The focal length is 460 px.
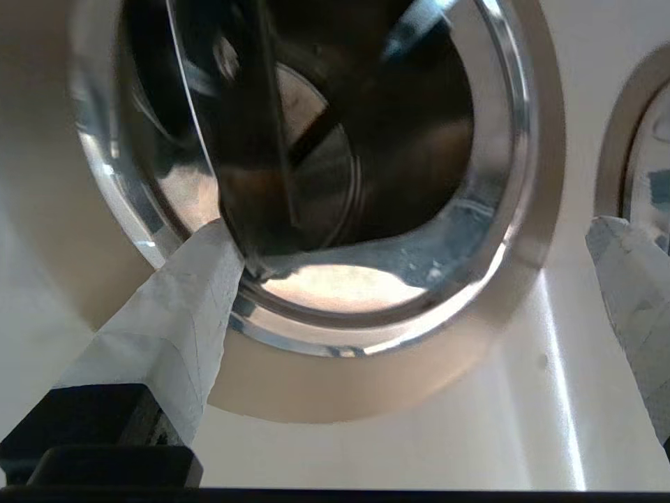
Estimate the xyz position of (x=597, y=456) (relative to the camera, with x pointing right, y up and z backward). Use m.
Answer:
(0.203, -0.159, -0.328)

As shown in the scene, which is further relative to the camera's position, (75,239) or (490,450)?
(490,450)

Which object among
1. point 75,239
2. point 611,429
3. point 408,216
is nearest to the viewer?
point 75,239

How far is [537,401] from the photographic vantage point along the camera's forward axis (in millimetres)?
298

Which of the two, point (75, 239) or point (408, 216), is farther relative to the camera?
point (408, 216)

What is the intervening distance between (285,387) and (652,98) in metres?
0.362

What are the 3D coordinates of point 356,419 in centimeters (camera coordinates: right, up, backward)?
(1.2, -8.9, -23.7)

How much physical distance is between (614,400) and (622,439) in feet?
0.120

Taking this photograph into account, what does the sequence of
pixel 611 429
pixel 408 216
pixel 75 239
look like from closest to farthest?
1. pixel 75 239
2. pixel 408 216
3. pixel 611 429

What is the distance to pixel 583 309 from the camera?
0.316m

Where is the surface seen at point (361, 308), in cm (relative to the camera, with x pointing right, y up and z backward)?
(1.4, -3.0, -23.6)

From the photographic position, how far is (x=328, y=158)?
0.232 meters

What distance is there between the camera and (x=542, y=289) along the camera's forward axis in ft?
0.976

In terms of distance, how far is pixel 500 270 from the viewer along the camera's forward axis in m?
0.277

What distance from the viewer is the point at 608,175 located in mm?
324

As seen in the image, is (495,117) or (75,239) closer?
(75,239)

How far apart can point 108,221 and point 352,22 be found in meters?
0.149

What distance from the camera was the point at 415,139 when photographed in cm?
25.1

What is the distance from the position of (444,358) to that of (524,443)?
0.329 feet

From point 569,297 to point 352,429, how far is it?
18.4cm

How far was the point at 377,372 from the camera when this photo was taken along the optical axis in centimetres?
24.1

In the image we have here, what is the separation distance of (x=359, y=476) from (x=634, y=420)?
0.257 metres

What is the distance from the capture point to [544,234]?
29.5 centimetres
